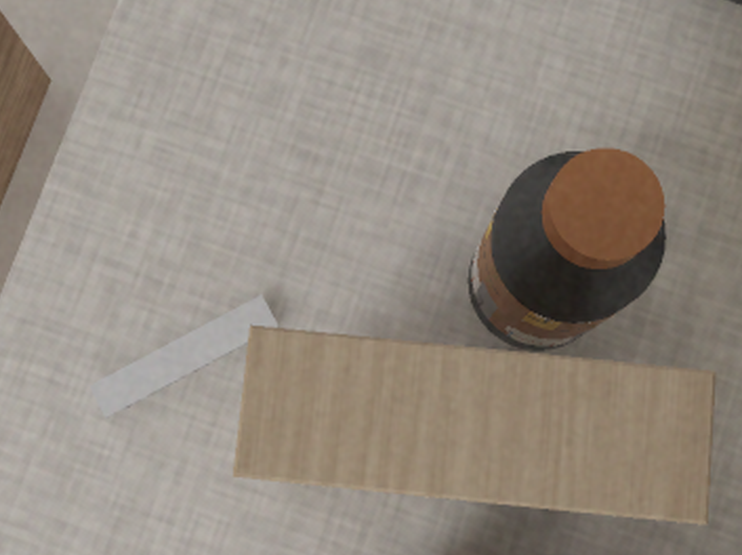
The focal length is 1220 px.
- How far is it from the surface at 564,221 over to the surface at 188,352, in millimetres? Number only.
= 164
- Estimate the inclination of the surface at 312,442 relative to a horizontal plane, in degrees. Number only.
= 0
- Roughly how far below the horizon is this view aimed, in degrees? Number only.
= 80
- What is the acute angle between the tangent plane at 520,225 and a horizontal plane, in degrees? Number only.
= 64
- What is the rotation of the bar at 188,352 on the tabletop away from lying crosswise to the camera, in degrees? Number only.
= 28
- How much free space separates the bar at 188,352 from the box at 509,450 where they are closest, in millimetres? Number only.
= 21
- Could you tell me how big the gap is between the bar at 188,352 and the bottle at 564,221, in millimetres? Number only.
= 69
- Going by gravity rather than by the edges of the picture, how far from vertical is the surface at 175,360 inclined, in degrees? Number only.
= 90
